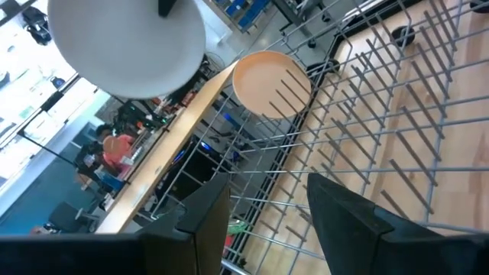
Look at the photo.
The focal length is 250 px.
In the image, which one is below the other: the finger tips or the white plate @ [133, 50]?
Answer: the finger tips
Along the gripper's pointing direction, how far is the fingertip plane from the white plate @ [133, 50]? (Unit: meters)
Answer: 0.284 m
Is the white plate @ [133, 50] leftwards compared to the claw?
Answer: yes
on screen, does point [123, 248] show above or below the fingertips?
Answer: below
